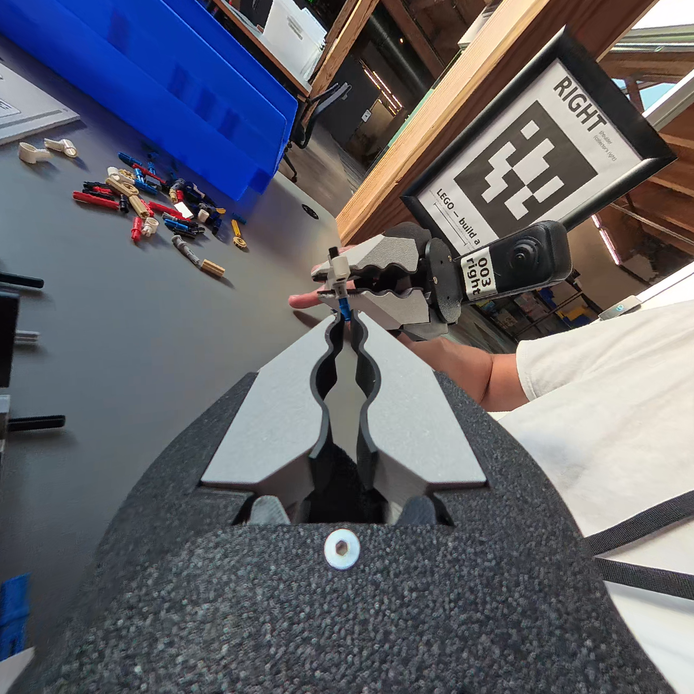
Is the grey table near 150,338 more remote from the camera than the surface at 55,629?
Yes

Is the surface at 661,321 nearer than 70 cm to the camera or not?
Yes

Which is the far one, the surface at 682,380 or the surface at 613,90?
The surface at 613,90

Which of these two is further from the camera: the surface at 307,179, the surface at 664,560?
The surface at 307,179

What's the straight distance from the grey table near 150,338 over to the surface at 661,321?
About 47.0 cm

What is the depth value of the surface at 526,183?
About 48.3 cm

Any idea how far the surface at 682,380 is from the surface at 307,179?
About 384.6 cm

